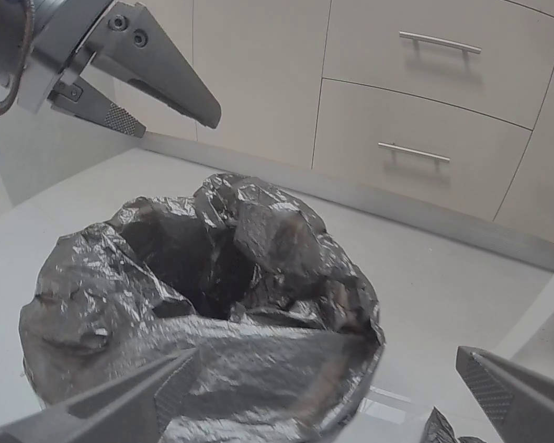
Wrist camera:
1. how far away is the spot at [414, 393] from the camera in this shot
32.6 cm
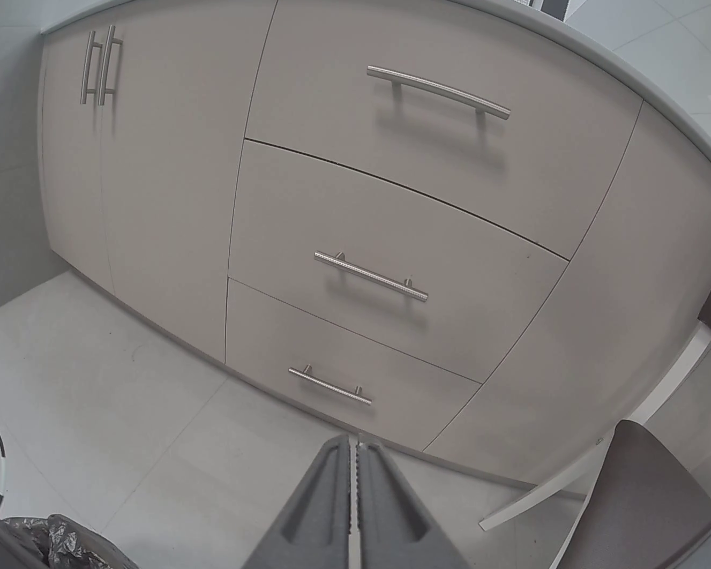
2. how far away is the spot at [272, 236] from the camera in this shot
38.5 cm
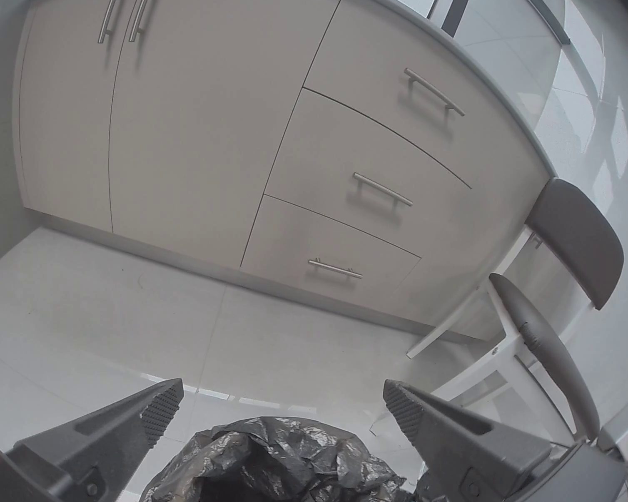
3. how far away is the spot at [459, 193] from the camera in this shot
48.6 cm
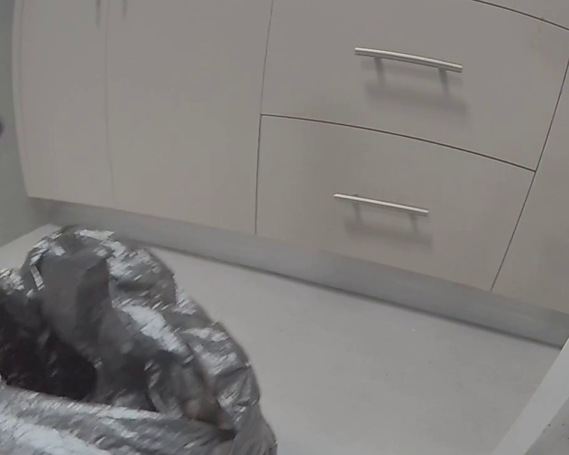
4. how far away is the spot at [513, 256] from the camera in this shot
46.3 cm
